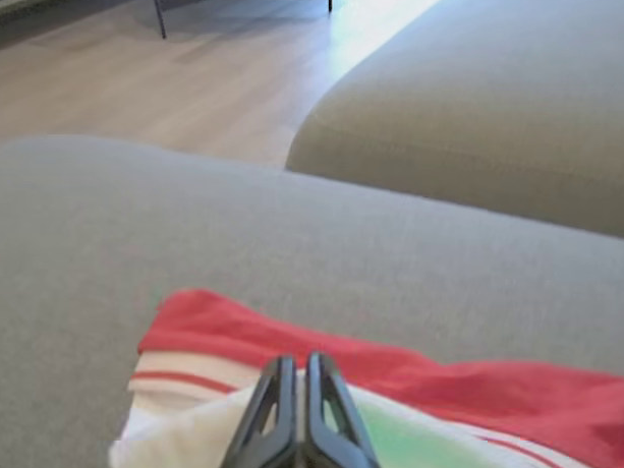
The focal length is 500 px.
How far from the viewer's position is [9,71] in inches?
73.86

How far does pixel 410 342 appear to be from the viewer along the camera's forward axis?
0.736ft

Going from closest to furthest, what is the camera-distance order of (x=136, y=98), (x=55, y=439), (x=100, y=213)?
(x=55, y=439)
(x=100, y=213)
(x=136, y=98)

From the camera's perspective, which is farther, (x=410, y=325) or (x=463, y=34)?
(x=463, y=34)

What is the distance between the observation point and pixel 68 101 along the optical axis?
1612 millimetres

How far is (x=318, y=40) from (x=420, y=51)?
1.446m

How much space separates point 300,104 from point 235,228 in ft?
4.111

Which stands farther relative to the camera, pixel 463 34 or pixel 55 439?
pixel 463 34

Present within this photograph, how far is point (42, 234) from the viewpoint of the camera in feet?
1.040

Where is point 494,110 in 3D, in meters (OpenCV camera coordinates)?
(0.176, -0.117, 0.522)

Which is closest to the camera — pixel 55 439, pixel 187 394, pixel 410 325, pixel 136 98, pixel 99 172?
pixel 187 394

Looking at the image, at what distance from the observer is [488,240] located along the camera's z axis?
0.976ft

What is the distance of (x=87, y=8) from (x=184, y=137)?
166.4 cm

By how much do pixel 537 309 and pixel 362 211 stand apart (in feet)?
0.409

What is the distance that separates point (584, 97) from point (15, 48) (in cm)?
223.0

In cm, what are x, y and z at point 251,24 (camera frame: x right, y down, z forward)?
(-24.7, -83.4, 220.7)

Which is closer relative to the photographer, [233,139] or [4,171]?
[4,171]

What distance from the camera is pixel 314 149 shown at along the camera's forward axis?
0.582m

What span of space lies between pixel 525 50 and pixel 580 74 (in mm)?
92

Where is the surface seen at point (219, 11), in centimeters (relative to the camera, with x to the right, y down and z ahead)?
(-41.0, -96.0, 238.9)

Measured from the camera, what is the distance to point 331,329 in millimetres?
233

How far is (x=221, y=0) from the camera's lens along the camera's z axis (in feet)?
8.447

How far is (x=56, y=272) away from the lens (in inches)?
11.05
